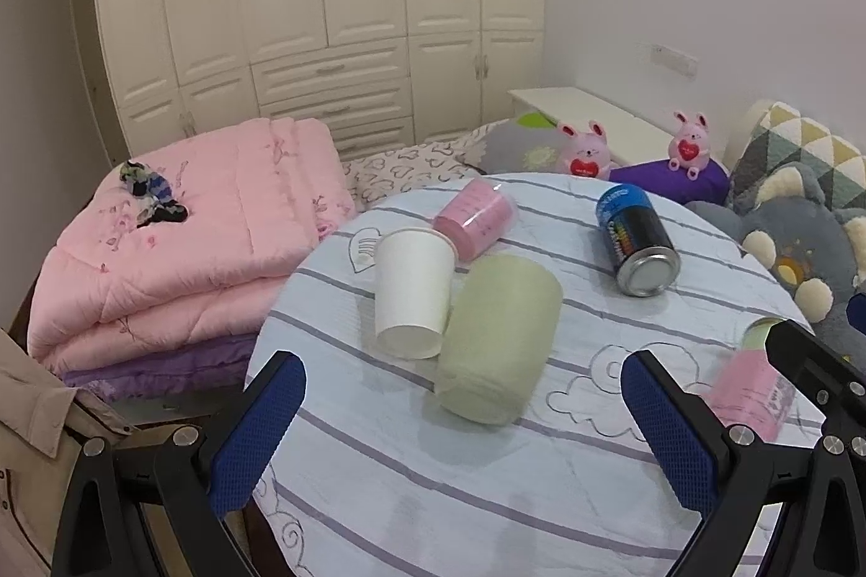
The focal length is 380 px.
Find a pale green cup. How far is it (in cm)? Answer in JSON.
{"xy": [500, 339], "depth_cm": 23.1}
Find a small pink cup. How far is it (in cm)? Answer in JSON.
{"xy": [476, 218], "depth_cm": 36.0}
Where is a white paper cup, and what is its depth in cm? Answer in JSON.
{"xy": [412, 292], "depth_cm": 27.3}
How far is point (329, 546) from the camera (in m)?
0.167
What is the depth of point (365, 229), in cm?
42.3
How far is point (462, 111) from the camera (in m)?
2.031
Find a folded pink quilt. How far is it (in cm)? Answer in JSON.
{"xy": [178, 246], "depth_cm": 65.0}
